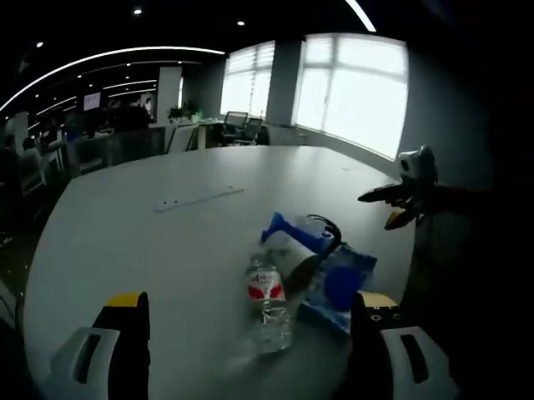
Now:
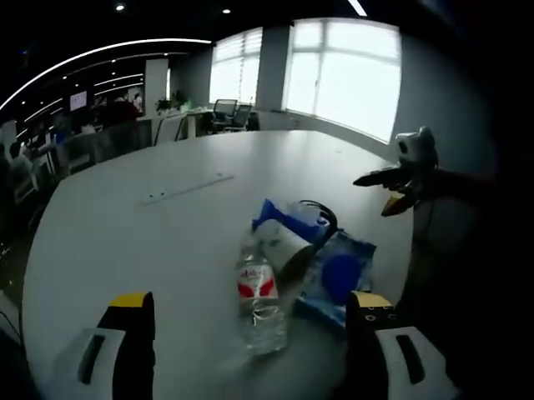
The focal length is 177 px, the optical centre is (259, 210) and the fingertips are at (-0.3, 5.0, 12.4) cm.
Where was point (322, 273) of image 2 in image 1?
[325, 283]
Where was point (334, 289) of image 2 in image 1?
[336, 297]
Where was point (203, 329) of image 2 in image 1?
[210, 329]
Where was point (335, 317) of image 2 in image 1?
[336, 321]
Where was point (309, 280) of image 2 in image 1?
[313, 288]
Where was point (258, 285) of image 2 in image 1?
[268, 288]
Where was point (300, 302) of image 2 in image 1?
[305, 306]
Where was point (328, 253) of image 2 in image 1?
[331, 265]
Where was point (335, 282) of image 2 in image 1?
[336, 292]
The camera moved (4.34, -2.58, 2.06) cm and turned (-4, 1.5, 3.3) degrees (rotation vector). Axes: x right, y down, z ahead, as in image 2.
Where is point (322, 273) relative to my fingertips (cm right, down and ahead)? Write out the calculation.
In image 1: (325, 283)
Lens distortion: too large to triangulate
Depth by eye ≈ 28.0 cm
Right of the camera ≈ 11.0 cm
Down from the camera ≈ 11.0 cm
From the fingertips = (right, down, depth) - fingertips = (11.0, 11.0, 28.0) - (-0.3, 5.0, 12.4) = (11.3, 6.0, 15.6) cm
Between the fingers? no
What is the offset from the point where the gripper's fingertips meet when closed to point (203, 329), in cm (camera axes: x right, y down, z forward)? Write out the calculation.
In image 1: (210, 329)
Lens distortion: too large to triangulate
Depth by eye ≈ 19.8 cm
Right of the camera ≈ -7.8 cm
Down from the camera ≈ 16.7 cm
From the fingertips = (right, down, depth) - fingertips = (-7.8, 16.7, 19.8) - (-0.3, 5.0, 12.4) = (-7.5, 11.7, 7.4) cm
Between the fingers? no
